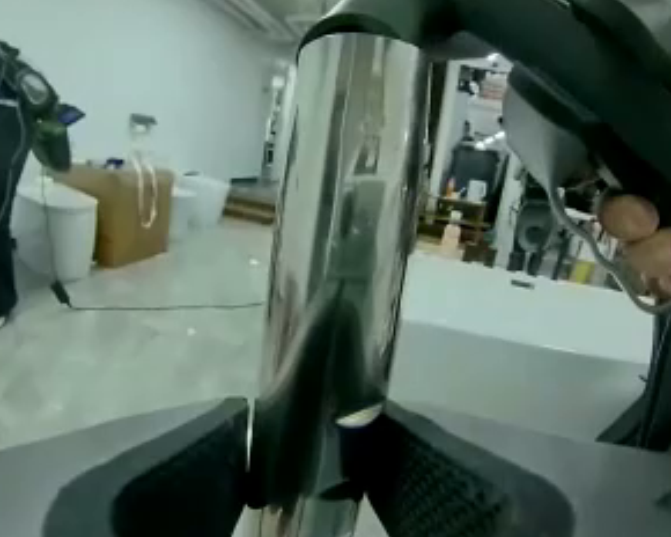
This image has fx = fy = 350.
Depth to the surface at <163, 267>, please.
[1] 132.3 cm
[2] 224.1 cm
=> 2
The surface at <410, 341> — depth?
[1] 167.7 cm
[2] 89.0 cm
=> 2
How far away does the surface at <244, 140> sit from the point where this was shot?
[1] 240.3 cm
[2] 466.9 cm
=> 2
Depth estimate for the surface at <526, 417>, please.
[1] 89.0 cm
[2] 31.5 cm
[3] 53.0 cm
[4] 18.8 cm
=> 1
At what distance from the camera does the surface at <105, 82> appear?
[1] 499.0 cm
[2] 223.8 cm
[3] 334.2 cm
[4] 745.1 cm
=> 2
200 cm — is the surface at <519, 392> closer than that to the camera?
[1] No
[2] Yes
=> 2
